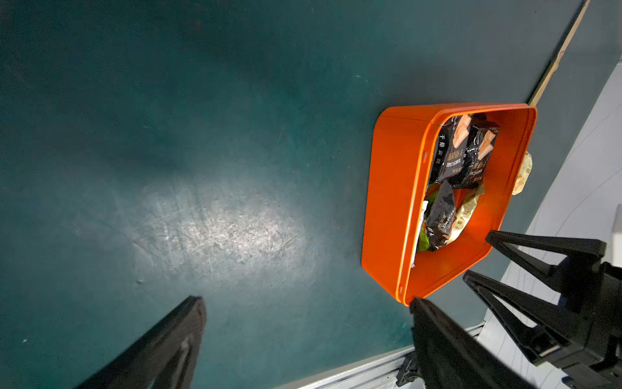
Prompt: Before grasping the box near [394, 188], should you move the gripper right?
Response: yes

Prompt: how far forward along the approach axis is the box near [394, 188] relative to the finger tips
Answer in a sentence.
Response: Moving straight along its axis, the tool tip reaches the level of the box near [394, 188] after 11.0 cm.

